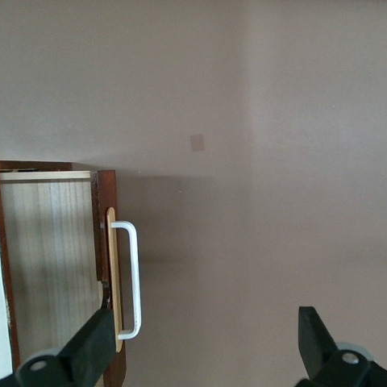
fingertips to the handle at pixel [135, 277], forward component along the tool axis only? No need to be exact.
It's 0.26 m.
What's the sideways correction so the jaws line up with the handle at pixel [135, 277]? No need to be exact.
I'd say 0.12 m to the left.
